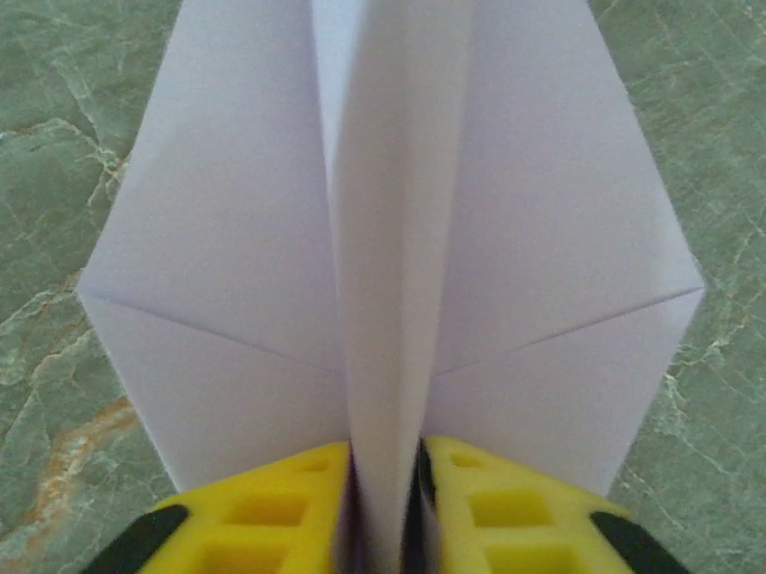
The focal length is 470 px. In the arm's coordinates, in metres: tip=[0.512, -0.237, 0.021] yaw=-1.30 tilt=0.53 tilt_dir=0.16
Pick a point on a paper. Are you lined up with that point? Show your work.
Paper: pixel (381, 196)
Where the gripper would land: (383, 462)
Error right in the picture ~ 0.000 m
Error up in the picture ~ 0.054 m
Picture right, in the arm's axes = (cos(yaw), sin(yaw)) = (cos(-1.30), sin(-1.30)) = (0.267, -0.964)
Picture up, in the arm's axes = (-sin(yaw), cos(yaw)) = (0.964, 0.267)
Move = error right * picture right + error up * picture up = 0.000 * (0.267, -0.964) + 0.054 * (0.964, 0.267) = (0.052, 0.014) m
New position = tip + move = (0.512, -0.237) + (0.052, 0.014) = (0.564, -0.223) m
Distance to move = sqrt(0.052**2 + 0.014**2) = 0.054 m
Lined up (within 0.02 m)? 0.054 >= 0.02, so no
